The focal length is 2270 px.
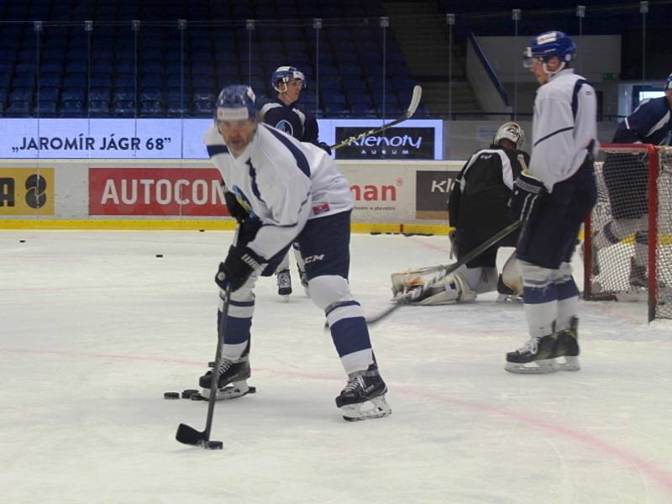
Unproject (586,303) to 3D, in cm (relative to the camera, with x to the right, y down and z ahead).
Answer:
(124, 26, 1121)

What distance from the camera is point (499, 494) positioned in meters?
4.65

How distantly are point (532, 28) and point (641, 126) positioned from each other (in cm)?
1041

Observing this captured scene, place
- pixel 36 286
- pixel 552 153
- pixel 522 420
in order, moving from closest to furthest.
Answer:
pixel 522 420 < pixel 552 153 < pixel 36 286

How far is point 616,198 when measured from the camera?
11286 millimetres

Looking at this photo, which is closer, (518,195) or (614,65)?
(518,195)

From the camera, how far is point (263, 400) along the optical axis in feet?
21.8

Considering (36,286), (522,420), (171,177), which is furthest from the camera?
(171,177)

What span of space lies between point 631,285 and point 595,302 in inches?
10.6

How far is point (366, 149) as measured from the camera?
20.1 meters

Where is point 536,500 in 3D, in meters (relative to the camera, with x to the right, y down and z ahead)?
(0.40, 0.50, 4.56)

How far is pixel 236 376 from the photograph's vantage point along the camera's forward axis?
261 inches

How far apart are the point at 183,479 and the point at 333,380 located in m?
2.43

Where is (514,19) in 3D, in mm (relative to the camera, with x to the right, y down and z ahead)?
(1685, -2192, 21386)

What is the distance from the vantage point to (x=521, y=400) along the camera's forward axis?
663cm

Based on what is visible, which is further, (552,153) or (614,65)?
(614,65)

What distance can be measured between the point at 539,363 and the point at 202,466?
269 cm

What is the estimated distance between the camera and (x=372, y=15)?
82.6 feet

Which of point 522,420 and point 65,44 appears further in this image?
point 65,44

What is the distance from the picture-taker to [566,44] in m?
7.45

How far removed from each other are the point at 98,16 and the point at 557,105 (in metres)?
15.7

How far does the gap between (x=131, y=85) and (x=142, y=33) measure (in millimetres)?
672

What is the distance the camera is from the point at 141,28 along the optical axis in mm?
21529
